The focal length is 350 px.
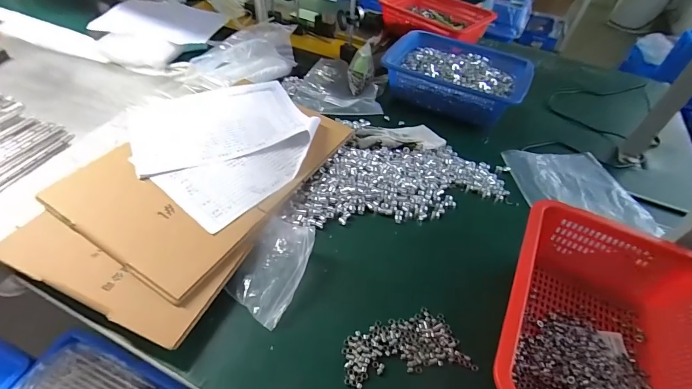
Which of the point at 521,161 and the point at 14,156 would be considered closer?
the point at 14,156

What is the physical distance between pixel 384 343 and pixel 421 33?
31.28 inches

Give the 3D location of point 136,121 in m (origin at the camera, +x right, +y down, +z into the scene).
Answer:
(-0.385, -0.134, 0.648)

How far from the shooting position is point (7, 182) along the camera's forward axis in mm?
544

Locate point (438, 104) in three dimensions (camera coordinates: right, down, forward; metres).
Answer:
(0.216, -0.208, 0.819)

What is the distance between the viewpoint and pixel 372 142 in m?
0.680

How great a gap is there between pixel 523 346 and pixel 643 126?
0.669m

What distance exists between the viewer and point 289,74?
2.909ft

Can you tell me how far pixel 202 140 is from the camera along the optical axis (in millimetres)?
617

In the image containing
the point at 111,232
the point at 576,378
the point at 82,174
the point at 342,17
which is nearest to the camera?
the point at 576,378

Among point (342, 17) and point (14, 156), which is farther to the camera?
point (342, 17)

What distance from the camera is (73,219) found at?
482 millimetres

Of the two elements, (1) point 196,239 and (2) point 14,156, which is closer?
(1) point 196,239

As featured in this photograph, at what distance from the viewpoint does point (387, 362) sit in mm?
424

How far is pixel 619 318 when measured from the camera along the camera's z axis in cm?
49.2

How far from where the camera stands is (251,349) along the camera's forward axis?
428 millimetres

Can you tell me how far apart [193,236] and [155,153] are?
18.6cm

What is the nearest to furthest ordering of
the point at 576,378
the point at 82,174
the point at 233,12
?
the point at 576,378, the point at 82,174, the point at 233,12

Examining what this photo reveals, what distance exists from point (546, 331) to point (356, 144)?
43.2 centimetres

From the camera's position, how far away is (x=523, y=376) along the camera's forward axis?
1.362ft

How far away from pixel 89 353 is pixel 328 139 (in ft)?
2.130

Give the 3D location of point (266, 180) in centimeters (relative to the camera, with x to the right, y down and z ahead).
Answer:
(-12.8, -2.2, 56.7)

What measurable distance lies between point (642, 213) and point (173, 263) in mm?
793
